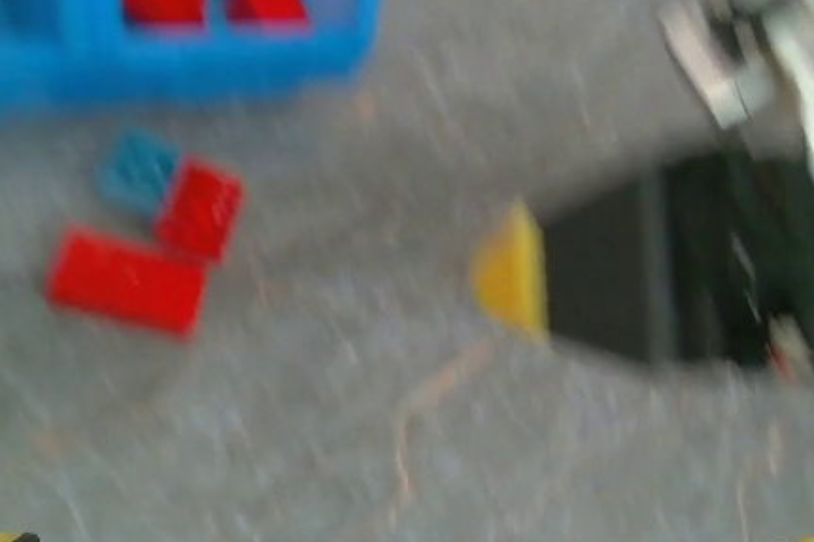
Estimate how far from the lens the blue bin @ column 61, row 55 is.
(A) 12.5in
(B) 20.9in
(A)
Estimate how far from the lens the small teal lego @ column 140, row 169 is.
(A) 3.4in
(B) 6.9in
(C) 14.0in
(C)
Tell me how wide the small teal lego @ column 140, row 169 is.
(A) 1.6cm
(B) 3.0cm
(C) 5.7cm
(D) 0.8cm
(B)
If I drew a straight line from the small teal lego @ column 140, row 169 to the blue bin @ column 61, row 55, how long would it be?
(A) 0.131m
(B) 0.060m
(B)
